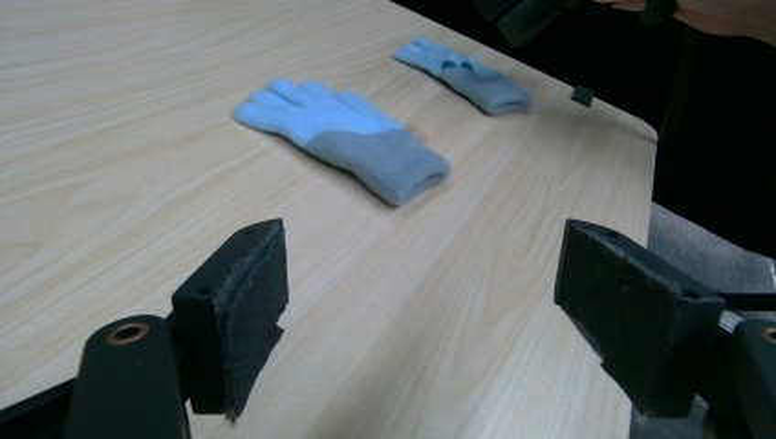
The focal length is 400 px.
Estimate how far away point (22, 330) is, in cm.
13.4
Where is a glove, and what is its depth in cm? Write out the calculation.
Pixel: (332, 123)
Endpoints: (263, 89), (437, 183)
Span in the image = √((437 − 263)² + (183 − 89)²) = 198 px
Physical span ≈ 13.3 cm
Distance = focal length × physical span / span in the image = 400 × 13.3 / 198 = 26.9 cm
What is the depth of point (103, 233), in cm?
16.7
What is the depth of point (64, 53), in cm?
24.9
